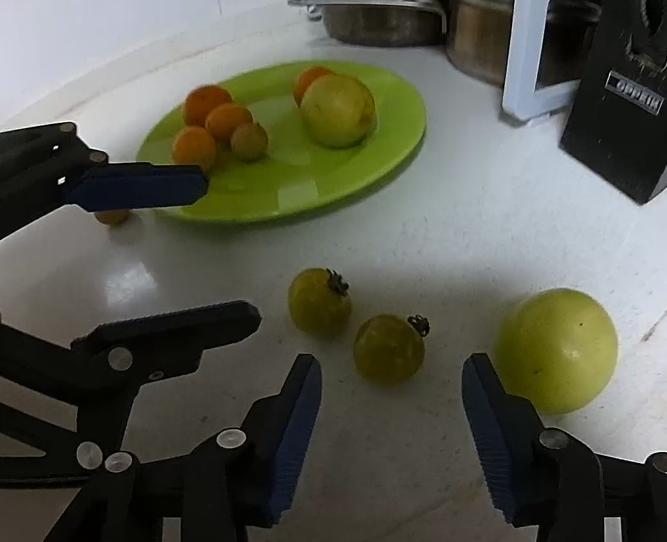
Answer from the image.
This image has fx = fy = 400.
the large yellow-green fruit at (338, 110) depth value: 23.4 cm
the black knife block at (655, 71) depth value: 15.3 cm
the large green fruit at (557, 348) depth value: 11.6 cm
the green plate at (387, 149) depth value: 23.6 cm
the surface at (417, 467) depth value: 13.6 cm
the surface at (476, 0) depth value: 26.7 cm
